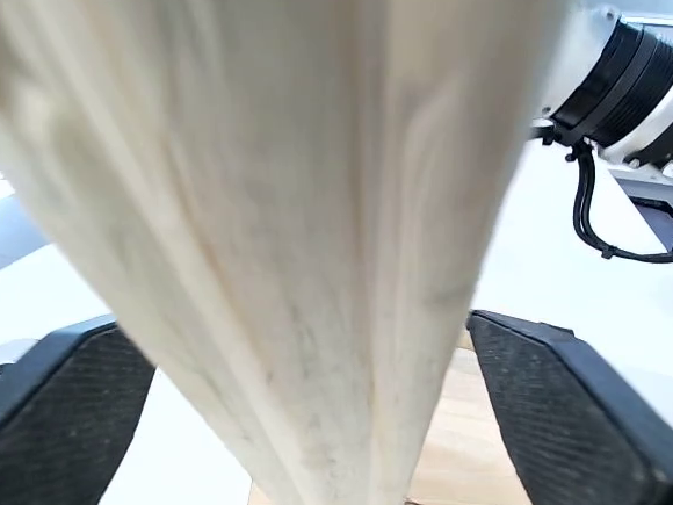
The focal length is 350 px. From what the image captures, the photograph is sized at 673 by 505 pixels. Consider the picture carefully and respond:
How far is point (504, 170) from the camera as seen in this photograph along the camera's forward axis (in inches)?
1.60

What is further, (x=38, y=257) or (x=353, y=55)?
(x=38, y=257)

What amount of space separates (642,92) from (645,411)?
0.689ft

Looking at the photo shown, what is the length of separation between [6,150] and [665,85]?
0.267 meters

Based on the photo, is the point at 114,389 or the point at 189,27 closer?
the point at 189,27

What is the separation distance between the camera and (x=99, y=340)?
6.7 cm

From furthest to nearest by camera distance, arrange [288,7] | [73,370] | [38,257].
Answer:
1. [38,257]
2. [73,370]
3. [288,7]

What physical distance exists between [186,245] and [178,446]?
0.236m

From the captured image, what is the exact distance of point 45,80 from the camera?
0.034 metres

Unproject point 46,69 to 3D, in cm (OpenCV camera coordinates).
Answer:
(-2.6, -1.7, 3.3)

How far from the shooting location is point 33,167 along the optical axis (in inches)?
1.42

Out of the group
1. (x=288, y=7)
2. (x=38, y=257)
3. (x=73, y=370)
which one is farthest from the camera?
(x=38, y=257)

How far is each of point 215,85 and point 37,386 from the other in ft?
0.174

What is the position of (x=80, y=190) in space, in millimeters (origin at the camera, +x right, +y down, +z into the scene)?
(-27, -6, 37)

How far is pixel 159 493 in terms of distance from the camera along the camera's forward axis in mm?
194

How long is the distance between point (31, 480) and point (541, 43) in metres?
0.080

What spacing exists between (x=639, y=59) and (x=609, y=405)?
218 mm

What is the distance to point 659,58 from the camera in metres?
0.191

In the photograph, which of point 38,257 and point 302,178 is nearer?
point 302,178

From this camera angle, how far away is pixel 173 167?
36 millimetres

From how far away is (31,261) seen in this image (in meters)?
0.385

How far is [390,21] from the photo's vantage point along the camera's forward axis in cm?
3.2

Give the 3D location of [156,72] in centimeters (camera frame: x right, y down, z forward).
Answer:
(-1.6, -1.5, 3.2)
